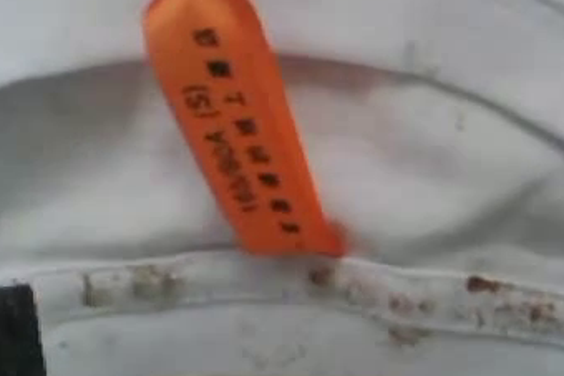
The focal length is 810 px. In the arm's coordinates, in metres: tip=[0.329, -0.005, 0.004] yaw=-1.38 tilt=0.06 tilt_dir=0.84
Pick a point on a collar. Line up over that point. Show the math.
Collar: at (352, 333)
Going straight down, the gripper lands at: (346, 265)
Error right in the picture ≈ 0.001 m
Error up in the picture ≈ -0.015 m
Picture right, in the arm's axes = (cos(yaw), sin(yaw)) = (cos(-1.38), sin(-1.38)) = (0.190, -0.982)
Picture up, in the arm's axes = (-sin(yaw), cos(yaw)) = (0.982, 0.190)
Move = error right × picture right + error up × picture up = 0.001 × (0.190, -0.982) + (-0.015) × (0.982, 0.190) = (-0.015, -0.004) m
New position = tip + move = (0.329, -0.005) + (-0.015, -0.004) = (0.314, -0.009) m
Distance to move = √((-0.015)² + (-0.004)²) = 0.016 m
Lined up before moving (within 0.02 m)? 0.016 < 0.02, so yes
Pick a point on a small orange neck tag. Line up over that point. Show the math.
Small orange neck tag: at (228, 116)
Going straight down, the gripper lands at: (346, 265)
Error right in the picture ≈ -0.017 m
Error up in the picture ≈ 0.032 m
Picture right, in the arm's axes = (cos(yaw), sin(yaw)) = (cos(-1.38), sin(-1.38)) = (0.190, -0.982)
Picture up, in the arm's axes = (-sin(yaw), cos(yaw)) = (0.982, 0.190)
Move = error right × picture right + error up × picture up = -0.017 × (0.190, -0.982) + 0.032 × (0.982, 0.190) = (0.028, 0.023) m
New position = tip + move = (0.329, -0.005) + (0.028, 0.023) = (0.357, 0.018) m
Distance to move = √(0.028² + 0.023²) = 0.036 m
Lined up before moving (within 0.02 m)? 0.036 ≥ 0.02, so no
